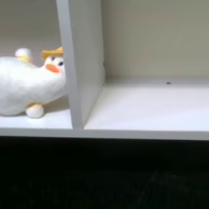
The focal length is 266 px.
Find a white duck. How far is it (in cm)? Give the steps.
Location: (21, 83)
Edges: (5, 57), (7, 115)
Apparent span = √((7 − 5)² + (115 − 57)²) = 58 px
Real span ≈ 7.7 cm
Depth = focal length × real span ÷ apparent span = 266 × 7.7 ÷ 58 = 35.3 cm
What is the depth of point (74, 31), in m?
0.281
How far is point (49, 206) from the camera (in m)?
0.330
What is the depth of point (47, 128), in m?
0.326
